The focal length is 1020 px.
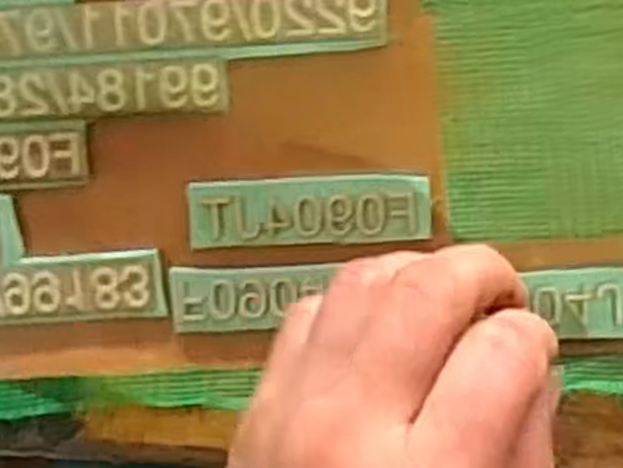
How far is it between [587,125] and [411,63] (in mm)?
55

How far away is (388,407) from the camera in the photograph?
0.230 meters

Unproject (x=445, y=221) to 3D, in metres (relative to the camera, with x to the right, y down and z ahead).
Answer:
(0.041, -0.004, 0.307)

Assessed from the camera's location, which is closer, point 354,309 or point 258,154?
point 354,309

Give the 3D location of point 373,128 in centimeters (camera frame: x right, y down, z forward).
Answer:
(1.9, -3.2, 30.7)

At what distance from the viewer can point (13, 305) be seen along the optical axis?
32.2 centimetres

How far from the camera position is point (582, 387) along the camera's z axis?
12.01 inches

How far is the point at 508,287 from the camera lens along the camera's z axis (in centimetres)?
26.3

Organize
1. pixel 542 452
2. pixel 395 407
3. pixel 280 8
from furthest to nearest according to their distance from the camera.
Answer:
pixel 280 8, pixel 542 452, pixel 395 407

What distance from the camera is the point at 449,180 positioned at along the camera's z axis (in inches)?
11.98

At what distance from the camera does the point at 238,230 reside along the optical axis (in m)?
0.311

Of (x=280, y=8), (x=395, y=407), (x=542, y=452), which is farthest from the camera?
(x=280, y=8)

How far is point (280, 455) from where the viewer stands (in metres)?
0.240

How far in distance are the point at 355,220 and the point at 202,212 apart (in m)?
0.047

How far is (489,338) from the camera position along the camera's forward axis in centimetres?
23.5

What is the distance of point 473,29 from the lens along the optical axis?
11.57 inches

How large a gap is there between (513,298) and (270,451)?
7.5 cm

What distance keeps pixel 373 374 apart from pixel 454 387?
1.9cm

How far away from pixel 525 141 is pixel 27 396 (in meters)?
0.177

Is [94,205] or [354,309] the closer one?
[354,309]

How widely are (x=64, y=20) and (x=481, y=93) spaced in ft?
0.415

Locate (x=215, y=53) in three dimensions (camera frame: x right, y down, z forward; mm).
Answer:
(-29, -54, 304)

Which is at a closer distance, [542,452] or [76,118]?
[542,452]
